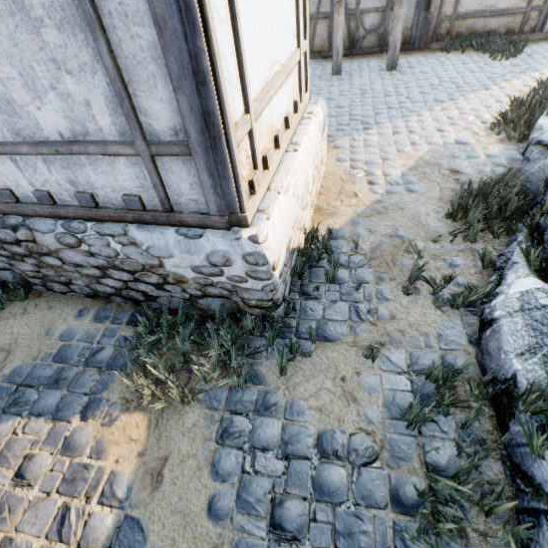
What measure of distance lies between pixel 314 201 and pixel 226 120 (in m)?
2.52

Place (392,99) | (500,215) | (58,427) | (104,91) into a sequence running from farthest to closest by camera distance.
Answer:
(392,99)
(500,215)
(58,427)
(104,91)

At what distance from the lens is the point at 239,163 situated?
7.58 ft

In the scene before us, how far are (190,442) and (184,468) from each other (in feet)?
0.59

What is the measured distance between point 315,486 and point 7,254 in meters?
3.80

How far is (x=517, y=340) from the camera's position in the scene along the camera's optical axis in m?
2.49

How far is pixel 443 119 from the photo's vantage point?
6.12 metres

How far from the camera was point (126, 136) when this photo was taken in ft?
7.50

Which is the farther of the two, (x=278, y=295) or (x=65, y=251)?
(x=65, y=251)

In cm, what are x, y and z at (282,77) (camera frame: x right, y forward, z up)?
(8, 318, 190)

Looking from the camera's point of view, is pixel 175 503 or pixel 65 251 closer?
pixel 175 503

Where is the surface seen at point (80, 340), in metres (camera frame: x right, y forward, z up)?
(-2.00, 3.22, -0.69)

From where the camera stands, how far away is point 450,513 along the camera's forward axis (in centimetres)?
185

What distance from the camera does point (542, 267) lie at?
3052 mm

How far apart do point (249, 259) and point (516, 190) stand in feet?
11.6

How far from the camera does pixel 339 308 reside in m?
3.19

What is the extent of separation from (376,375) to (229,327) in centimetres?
135

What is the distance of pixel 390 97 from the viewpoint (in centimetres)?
723

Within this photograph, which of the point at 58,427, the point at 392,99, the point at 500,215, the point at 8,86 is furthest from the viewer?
the point at 392,99

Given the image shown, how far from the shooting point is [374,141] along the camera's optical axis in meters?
5.75

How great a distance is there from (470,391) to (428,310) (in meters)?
0.84

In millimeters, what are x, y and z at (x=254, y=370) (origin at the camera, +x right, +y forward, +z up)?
(-166, 2654, -817)

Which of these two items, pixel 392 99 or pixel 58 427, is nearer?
pixel 58 427
